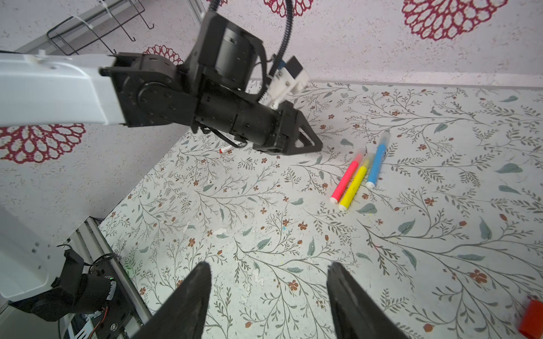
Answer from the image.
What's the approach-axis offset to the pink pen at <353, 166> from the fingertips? 28.8 centimeters
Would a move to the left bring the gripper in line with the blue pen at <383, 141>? no
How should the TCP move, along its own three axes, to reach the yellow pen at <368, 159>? right 21.4 centimeters, down 8.4 centimeters and forward 30.0 centimeters
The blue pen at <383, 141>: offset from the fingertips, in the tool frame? right 24.9 centimeters, down 5.5 centimeters and forward 32.1 centimeters
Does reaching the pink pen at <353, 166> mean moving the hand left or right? right
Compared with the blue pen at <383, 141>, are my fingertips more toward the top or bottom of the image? bottom
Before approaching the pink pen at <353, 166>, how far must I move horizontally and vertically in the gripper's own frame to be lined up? right 17.9 centimeters and down 9.3 centimeters
